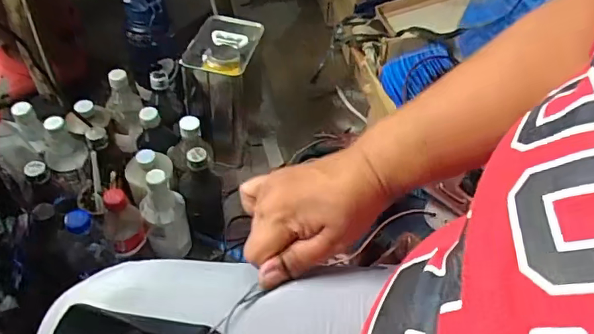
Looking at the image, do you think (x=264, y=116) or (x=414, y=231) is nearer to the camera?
(x=414, y=231)

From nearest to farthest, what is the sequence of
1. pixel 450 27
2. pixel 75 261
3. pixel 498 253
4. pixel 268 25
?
pixel 498 253 < pixel 75 261 < pixel 450 27 < pixel 268 25

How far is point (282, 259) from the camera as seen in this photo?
1.105ft

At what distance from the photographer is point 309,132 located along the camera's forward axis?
110.6 cm

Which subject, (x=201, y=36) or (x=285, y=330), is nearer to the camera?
(x=285, y=330)

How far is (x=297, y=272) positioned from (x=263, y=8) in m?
1.024

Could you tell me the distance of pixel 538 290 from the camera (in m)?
0.142

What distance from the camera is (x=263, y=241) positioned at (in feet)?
1.110

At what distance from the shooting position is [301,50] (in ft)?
4.093

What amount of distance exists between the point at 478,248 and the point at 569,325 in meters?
0.037

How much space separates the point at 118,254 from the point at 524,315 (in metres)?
0.682

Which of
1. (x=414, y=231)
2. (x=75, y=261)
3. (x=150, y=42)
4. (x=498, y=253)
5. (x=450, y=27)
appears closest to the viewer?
(x=498, y=253)

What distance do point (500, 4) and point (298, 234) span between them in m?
0.556

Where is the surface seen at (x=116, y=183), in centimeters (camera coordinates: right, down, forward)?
(-27.2, 2.5, 74.8)

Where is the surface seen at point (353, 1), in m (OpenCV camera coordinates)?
(0.119, -0.350, 1.059)

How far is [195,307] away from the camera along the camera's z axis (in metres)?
0.321

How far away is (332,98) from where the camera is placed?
1110mm

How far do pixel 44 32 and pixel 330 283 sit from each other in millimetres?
1054

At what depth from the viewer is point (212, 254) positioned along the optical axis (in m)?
0.828

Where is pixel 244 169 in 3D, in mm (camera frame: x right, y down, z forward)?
(-102, 6, 960)

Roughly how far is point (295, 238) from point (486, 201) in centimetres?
17.8

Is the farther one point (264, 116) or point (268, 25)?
point (268, 25)

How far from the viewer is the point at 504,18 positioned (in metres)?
0.708
